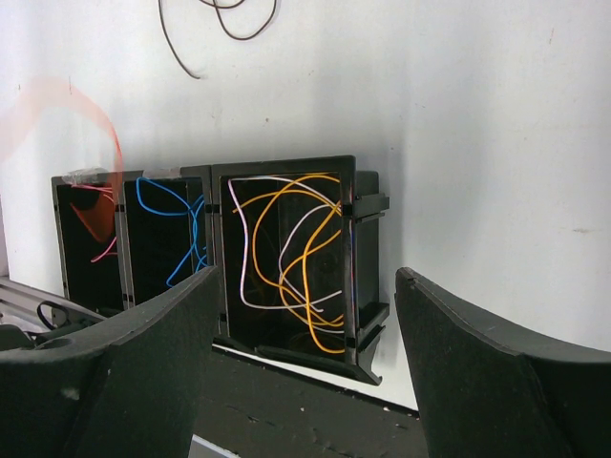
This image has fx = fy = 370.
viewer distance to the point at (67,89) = 51.2 cm
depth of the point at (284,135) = 34.9 cm
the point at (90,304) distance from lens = 44.0 cm
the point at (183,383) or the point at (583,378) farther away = the point at (183,383)
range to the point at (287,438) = 38.2 cm
